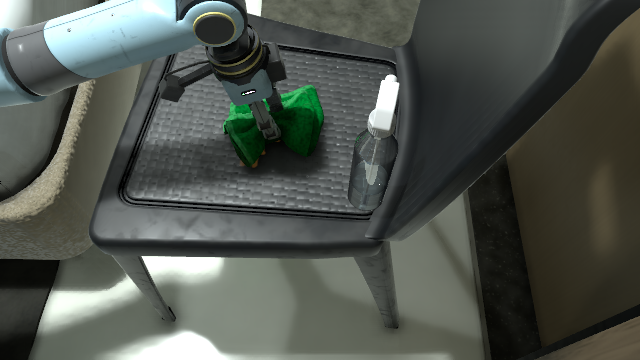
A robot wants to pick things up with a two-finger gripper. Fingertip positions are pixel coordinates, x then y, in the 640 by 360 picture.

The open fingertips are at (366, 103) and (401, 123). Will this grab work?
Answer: Yes

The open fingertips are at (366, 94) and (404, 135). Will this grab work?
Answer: Yes

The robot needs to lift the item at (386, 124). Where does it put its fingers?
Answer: [[364, 110], [403, 118]]

